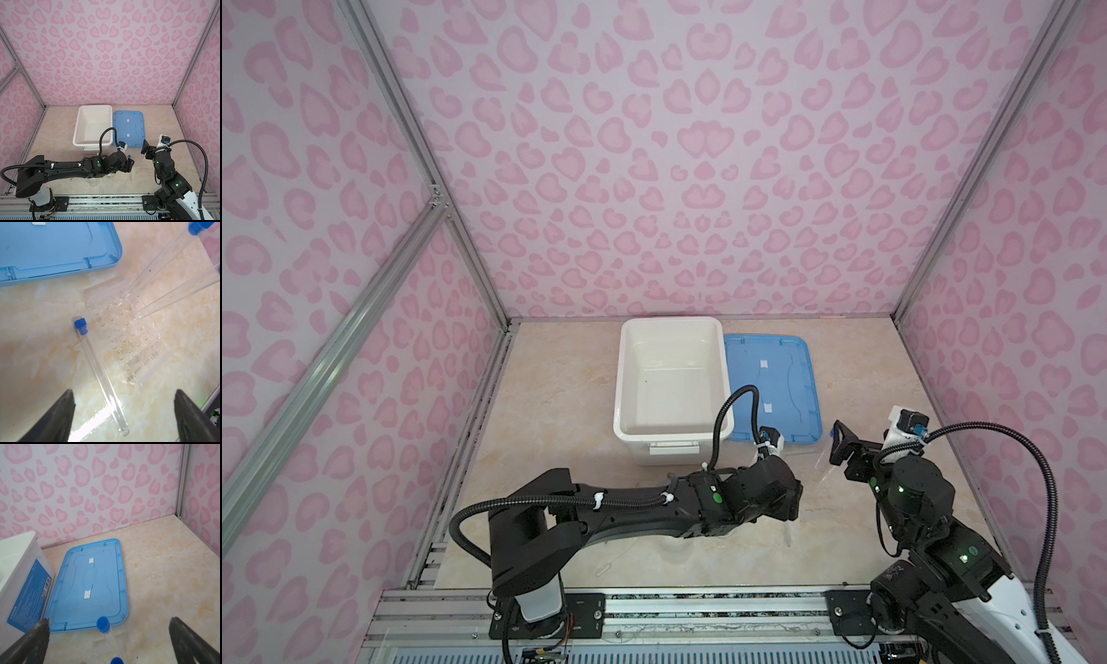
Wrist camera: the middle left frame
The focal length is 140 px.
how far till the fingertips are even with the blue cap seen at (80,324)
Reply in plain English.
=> For the fingertips to be even with the blue cap seen at (80,324), the arm must advance 11.2 centimetres.
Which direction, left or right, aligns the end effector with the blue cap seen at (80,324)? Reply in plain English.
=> Relative to my fingers, the blue cap seen at (80,324) is on my left.
